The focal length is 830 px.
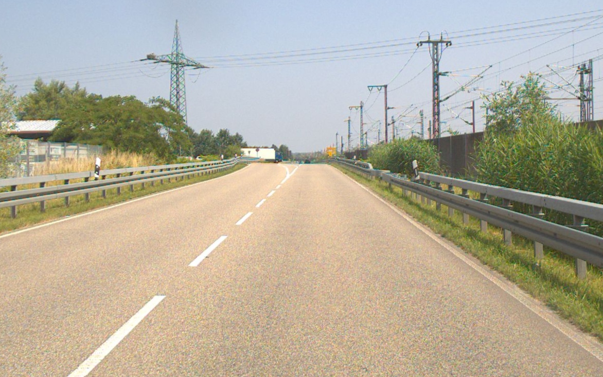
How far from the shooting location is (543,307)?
836 cm

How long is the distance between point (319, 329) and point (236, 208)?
15.6m

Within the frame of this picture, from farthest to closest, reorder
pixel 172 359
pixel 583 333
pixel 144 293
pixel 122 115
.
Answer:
pixel 122 115 → pixel 144 293 → pixel 583 333 → pixel 172 359

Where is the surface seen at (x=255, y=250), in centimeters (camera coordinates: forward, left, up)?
(1318, 71, -92)

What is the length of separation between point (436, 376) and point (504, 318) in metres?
2.18

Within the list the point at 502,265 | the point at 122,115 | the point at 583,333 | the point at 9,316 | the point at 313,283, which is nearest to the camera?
the point at 583,333

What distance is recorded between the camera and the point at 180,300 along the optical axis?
8.65 metres

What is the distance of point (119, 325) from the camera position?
24.4 ft

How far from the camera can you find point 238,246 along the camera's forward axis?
537 inches

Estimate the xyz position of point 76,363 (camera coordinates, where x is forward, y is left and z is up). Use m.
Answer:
(6.12, 1.62, -1.20)

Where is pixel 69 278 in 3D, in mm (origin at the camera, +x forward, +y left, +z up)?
(10136, 2781, -1025)

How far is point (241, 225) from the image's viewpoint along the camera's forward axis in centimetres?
1750

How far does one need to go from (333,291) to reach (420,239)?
5.80 meters

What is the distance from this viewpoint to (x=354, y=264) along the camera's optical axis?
11458 mm

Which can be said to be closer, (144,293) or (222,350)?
(222,350)

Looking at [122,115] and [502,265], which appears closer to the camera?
[502,265]

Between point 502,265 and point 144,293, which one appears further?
point 502,265

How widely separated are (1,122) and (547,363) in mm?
17734

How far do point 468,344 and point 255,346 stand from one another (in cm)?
172

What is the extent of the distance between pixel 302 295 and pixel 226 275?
1.75 meters

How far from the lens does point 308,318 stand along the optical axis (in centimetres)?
786

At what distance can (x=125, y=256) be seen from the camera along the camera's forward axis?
40.3ft

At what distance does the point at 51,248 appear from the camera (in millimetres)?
13349
